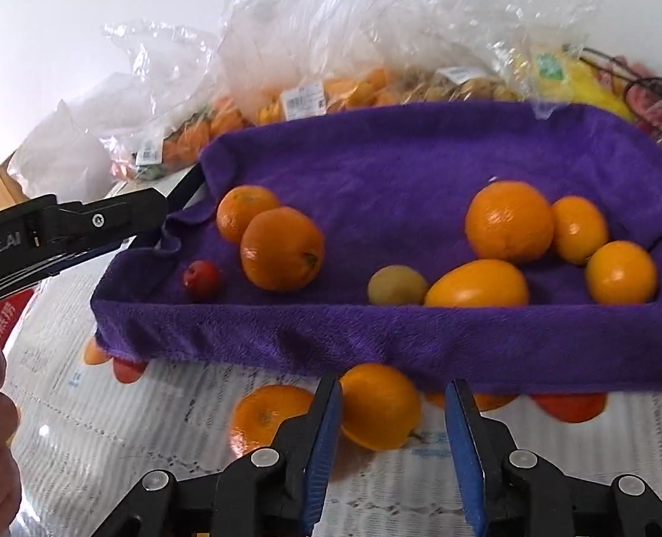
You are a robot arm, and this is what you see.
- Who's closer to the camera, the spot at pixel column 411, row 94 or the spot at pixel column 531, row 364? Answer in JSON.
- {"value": "spot at pixel column 531, row 364"}
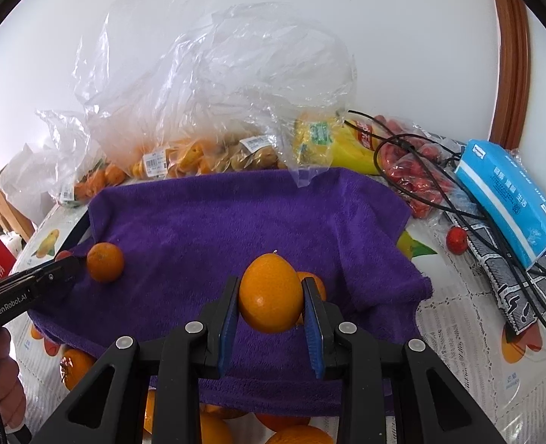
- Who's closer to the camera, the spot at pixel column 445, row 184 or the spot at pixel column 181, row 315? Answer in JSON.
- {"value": "spot at pixel column 181, row 315"}
